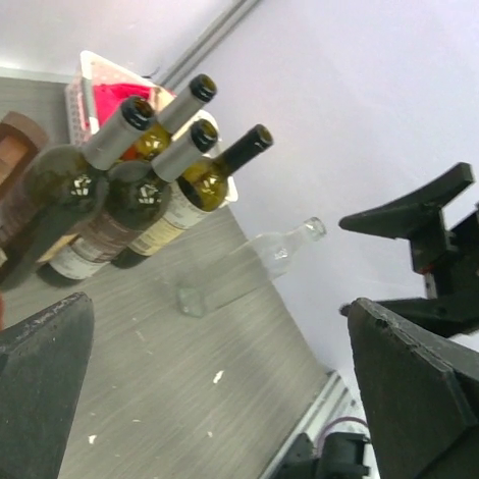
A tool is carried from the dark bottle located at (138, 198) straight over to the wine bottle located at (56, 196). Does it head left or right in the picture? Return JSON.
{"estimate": "left"}

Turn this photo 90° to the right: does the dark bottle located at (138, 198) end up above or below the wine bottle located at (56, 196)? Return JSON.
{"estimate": "below"}

